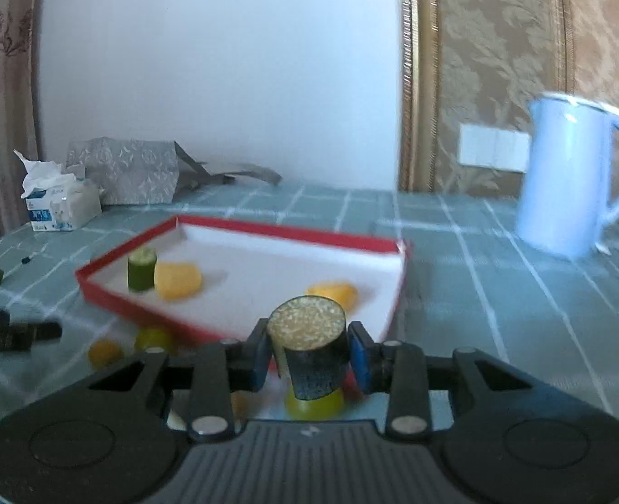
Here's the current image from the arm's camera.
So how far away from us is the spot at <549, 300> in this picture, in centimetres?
31.1

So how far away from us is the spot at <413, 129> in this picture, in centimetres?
66.0

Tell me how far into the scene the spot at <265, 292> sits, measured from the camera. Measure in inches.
13.3

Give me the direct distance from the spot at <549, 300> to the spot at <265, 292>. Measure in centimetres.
31.4

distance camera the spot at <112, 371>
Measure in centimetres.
7.2

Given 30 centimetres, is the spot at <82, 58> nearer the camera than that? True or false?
false

